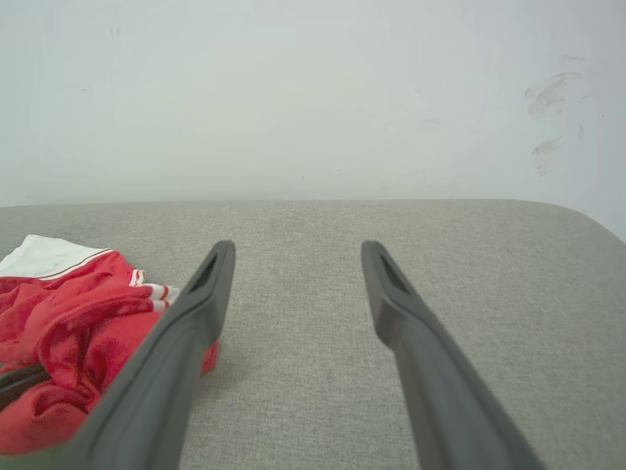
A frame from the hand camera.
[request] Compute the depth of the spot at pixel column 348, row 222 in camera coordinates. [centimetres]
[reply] Approximately 41.5 cm.
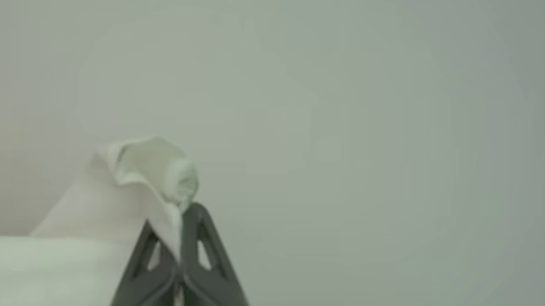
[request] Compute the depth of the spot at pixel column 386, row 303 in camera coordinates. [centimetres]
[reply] Approximately 33.6 cm.
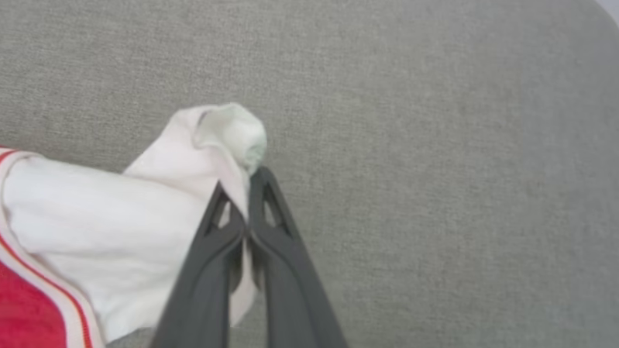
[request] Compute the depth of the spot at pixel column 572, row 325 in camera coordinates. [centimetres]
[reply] Approximately 23.6 cm.
